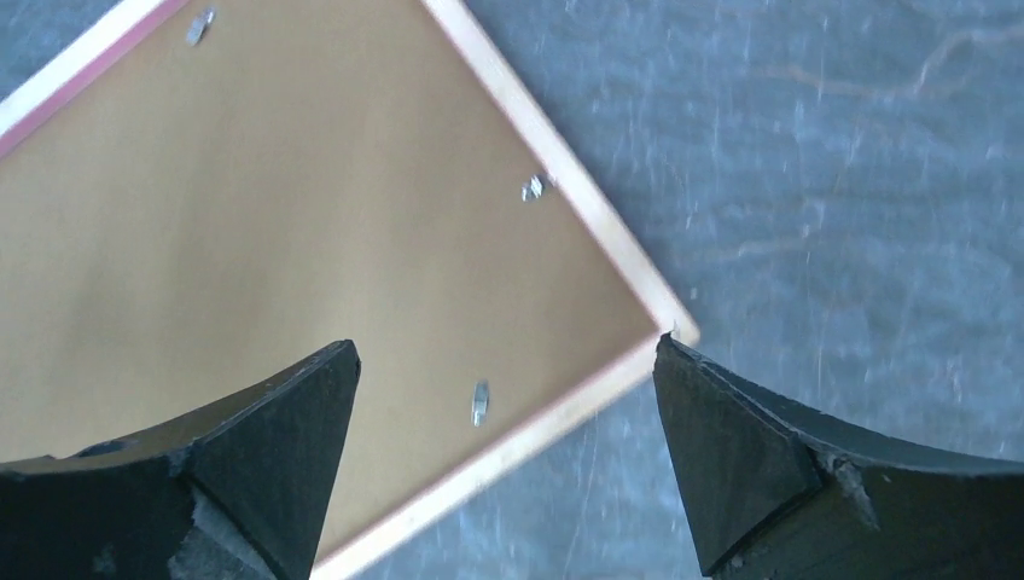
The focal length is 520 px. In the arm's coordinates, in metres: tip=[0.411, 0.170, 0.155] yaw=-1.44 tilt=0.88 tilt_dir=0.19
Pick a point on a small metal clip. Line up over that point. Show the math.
Small metal clip: pixel (481, 393)
Going straight down, the gripper lands at: (524, 319)
Error right in the picture ~ -0.025 m
Error up in the picture ~ -0.042 m
Picture right, in the arm's axes = (cos(yaw), sin(yaw)) = (cos(-1.44), sin(-1.44)) = (0.130, -0.991)
Picture up, in the arm's axes = (-sin(yaw), cos(yaw)) = (0.991, 0.130)
Move = error right * picture right + error up * picture up = -0.025 * (0.130, -0.991) + (-0.042) * (0.991, 0.130) = (-0.045, 0.019) m
New position = tip + move = (0.411, 0.170) + (-0.045, 0.019) = (0.366, 0.189) m
Length of the move = sqrt((-0.045)**2 + 0.019**2) = 0.049 m
Lined up before moving (within 0.02 m)? 0.049 >= 0.02, so no
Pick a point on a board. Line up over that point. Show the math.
Board: pixel (265, 208)
Going straight down, the gripper lands at: (524, 319)
Error right in the picture ~ -0.151 m
Error up in the picture ~ 0.064 m
Picture right, in the arm's axes = (cos(yaw), sin(yaw)) = (cos(-1.44), sin(-1.44)) = (0.130, -0.991)
Picture up, in the arm's axes = (-sin(yaw), cos(yaw)) = (0.991, 0.130)
Move = error right * picture right + error up * picture up = -0.151 * (0.130, -0.991) + 0.064 * (0.991, 0.130) = (0.044, 0.158) m
New position = tip + move = (0.411, 0.170) + (0.044, 0.158) = (0.455, 0.328) m
Length of the move = sqrt(0.044**2 + 0.158**2) = 0.164 m
Lined up before moving (within 0.02 m)? 0.164 >= 0.02, so no
